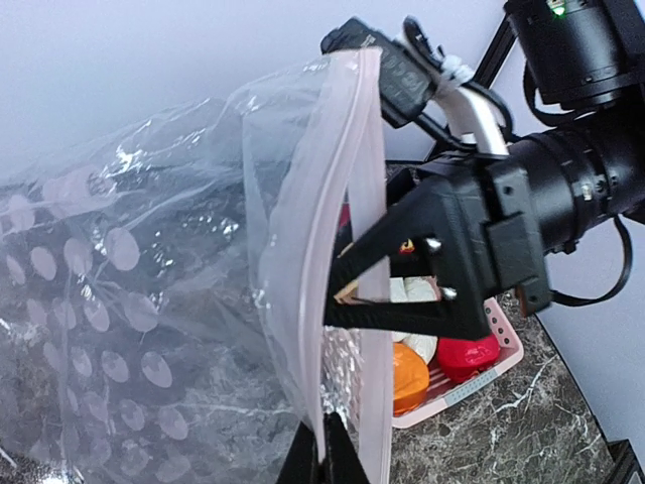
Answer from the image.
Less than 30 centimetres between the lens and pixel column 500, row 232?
Yes.

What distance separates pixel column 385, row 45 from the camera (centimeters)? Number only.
13

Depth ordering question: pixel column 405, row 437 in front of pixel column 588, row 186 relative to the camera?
No.

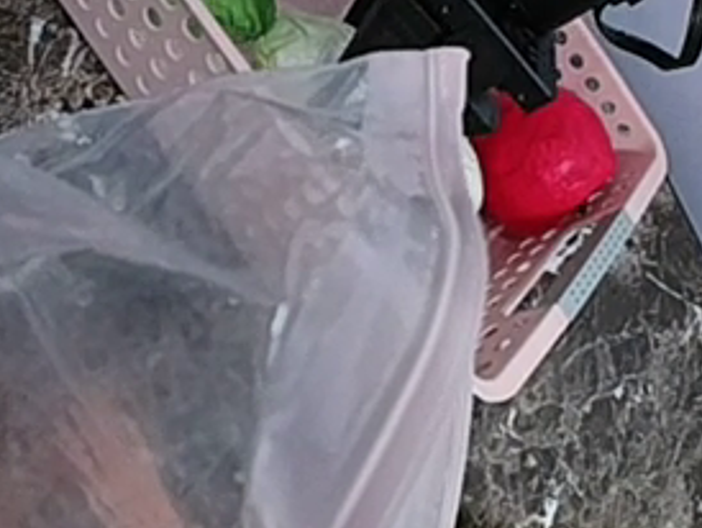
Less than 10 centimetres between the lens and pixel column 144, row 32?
No.

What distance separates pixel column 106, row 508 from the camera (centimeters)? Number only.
25

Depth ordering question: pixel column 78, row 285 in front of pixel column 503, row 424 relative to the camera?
Yes.

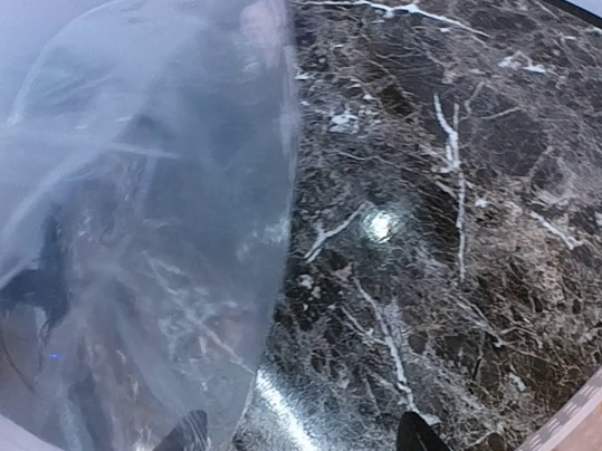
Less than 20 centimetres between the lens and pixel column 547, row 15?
No.

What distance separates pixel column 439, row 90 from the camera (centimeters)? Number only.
32

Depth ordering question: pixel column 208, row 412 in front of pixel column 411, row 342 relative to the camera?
No.

